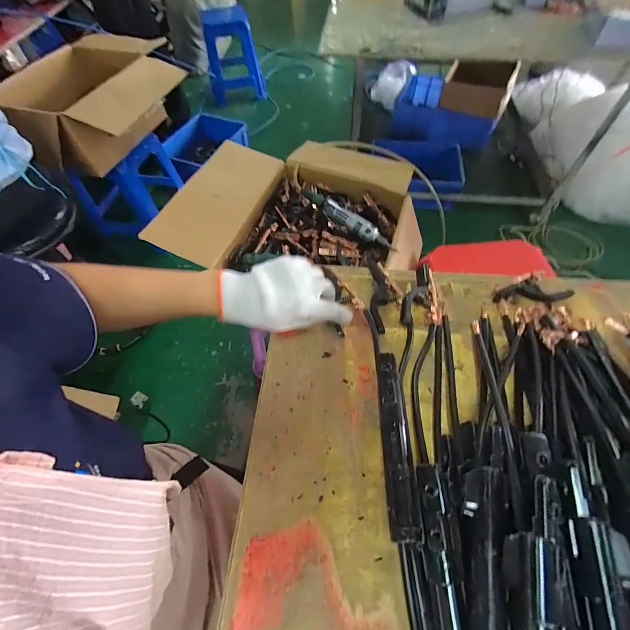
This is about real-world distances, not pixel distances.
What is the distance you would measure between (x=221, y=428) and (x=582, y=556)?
1.047m

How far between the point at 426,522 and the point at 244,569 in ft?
0.621

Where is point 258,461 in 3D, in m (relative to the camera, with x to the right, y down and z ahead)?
(-0.066, 0.173, 0.375)

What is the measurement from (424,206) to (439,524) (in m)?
1.612

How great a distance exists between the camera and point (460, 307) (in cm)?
47.2

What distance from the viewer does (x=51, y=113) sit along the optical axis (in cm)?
100.2

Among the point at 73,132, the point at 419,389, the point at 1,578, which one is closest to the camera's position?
the point at 1,578

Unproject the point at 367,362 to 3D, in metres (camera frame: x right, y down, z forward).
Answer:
(0.073, 0.065, 0.437)

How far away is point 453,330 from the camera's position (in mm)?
454

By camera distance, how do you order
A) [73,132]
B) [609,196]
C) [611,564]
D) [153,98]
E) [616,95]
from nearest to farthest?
[611,564] → [73,132] → [153,98] → [616,95] → [609,196]

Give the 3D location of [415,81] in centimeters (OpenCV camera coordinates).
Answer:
(65.1, -151.0, 205.8)

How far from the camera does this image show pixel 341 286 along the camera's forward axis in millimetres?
484

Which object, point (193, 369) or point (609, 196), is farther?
point (609, 196)

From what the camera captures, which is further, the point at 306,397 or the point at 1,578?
the point at 306,397

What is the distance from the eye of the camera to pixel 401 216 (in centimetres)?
81.2

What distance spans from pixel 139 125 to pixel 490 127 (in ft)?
5.710

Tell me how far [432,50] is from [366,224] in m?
0.661

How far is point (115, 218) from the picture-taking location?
4.847 ft

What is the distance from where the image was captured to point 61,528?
180 mm

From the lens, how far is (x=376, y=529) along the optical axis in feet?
1.111

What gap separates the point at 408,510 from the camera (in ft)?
0.964

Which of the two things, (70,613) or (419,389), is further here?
(419,389)

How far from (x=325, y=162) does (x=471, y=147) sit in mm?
1469
